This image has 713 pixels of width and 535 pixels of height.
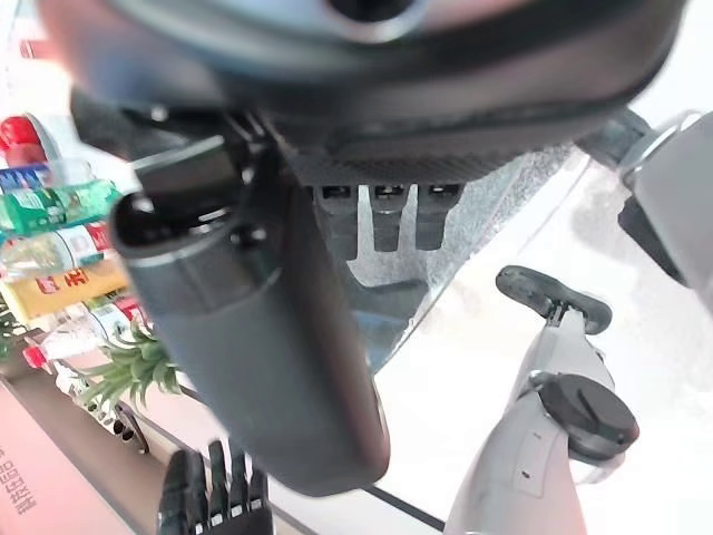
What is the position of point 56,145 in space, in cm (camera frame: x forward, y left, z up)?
(66.9, 60.2, 26.8)

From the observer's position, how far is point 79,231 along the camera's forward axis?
0.514 m

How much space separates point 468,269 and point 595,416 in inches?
15.76

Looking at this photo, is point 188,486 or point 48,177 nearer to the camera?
point 188,486

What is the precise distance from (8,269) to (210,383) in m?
0.618

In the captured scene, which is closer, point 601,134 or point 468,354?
point 601,134

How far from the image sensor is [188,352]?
6.1 cm

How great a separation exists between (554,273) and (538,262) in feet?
0.108

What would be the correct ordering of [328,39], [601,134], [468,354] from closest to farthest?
[328,39]
[601,134]
[468,354]

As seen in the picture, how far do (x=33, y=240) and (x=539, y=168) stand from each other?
31.15 inches

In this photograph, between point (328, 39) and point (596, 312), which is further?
point (596, 312)

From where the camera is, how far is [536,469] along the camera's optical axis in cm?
25.9

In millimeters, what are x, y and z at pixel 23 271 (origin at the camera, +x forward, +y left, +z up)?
(474, 473, 9)

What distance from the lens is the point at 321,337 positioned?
0.068 m

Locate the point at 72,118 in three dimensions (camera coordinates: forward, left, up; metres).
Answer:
(0.051, 0.044, 0.025)

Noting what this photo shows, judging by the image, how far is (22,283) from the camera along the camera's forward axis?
1.552 feet

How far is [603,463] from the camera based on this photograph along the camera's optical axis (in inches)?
12.26

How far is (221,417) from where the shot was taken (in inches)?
2.79

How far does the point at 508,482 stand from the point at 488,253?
0.470 meters

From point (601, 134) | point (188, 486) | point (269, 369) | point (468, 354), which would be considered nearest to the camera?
point (269, 369)

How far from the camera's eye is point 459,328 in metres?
0.735

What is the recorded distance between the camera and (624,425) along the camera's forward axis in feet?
1.016

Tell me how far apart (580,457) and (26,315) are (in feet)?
2.370
